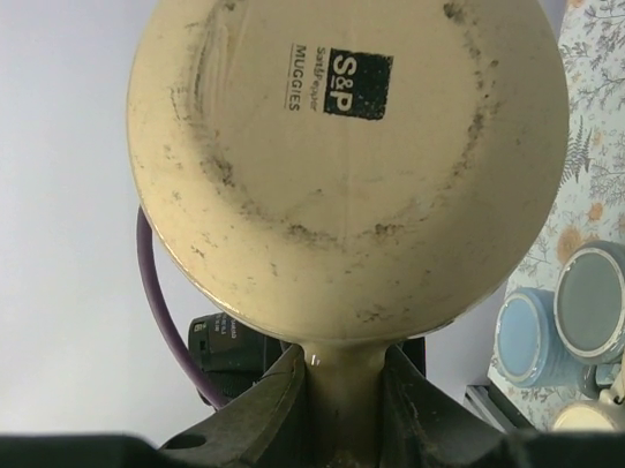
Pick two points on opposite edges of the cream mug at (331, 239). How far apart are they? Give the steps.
Actual size: about 6.6 cm
Opposite edges: (160, 239), (533, 239)
Apparent size = 533 - 160 = 373 px
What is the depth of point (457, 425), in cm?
7.9
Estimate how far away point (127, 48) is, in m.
0.59
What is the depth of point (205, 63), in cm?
8.2
